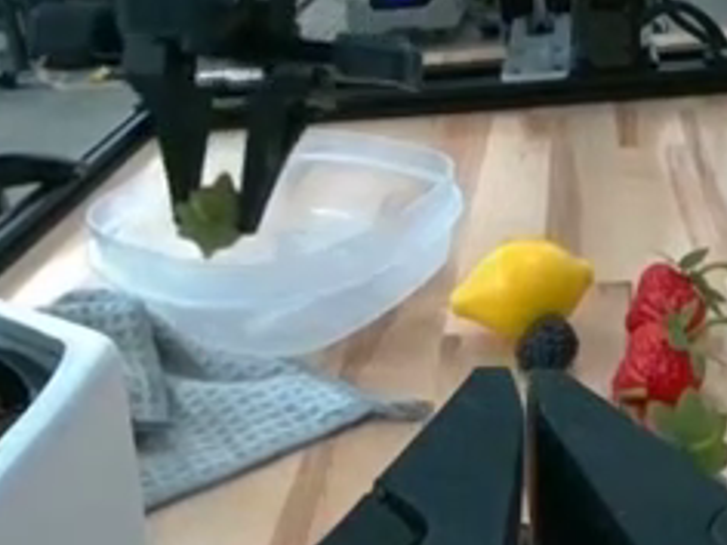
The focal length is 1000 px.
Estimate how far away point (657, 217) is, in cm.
56.0
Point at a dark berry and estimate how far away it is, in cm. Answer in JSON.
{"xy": [549, 346], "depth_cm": 41.4}
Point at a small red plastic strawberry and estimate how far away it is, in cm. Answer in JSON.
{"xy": [657, 371], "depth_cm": 37.7}
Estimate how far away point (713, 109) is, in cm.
71.7
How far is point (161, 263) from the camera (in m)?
0.44
